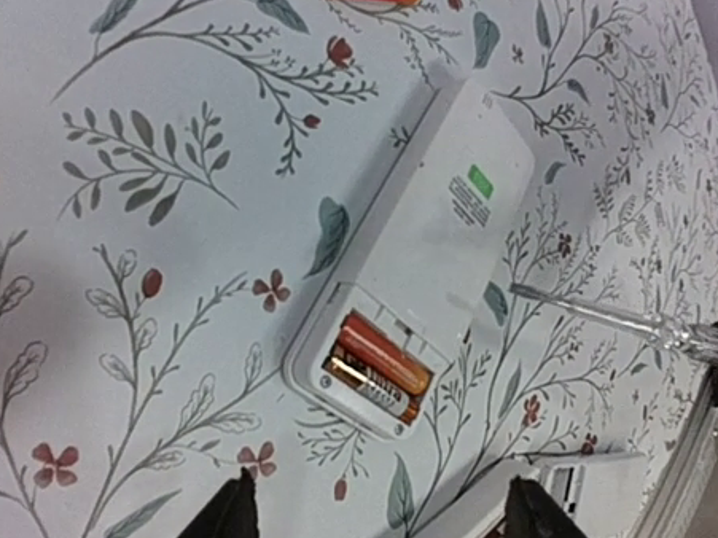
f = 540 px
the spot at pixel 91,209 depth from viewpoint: 5.2 in.
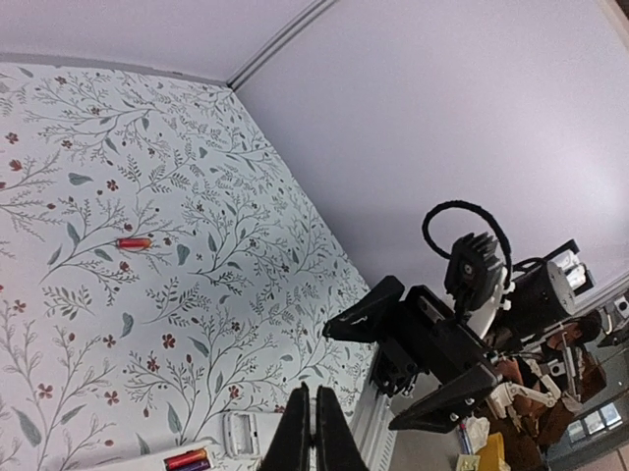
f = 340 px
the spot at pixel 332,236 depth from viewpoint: 31.3 in.
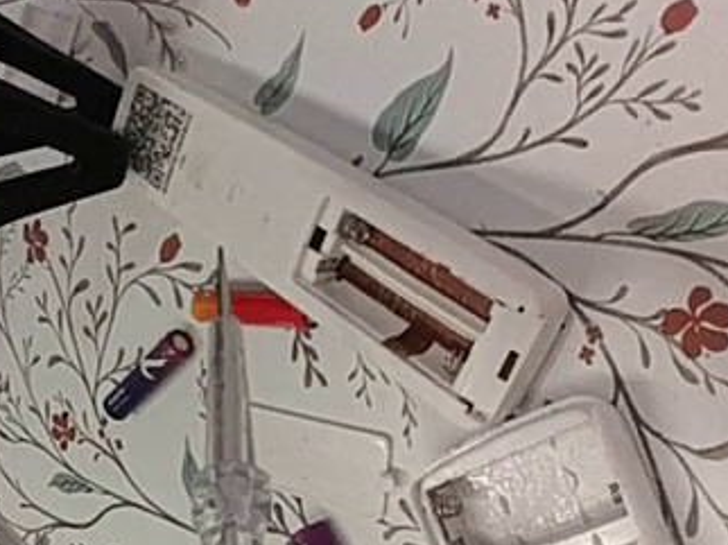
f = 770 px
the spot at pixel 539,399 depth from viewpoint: 7.0 in.
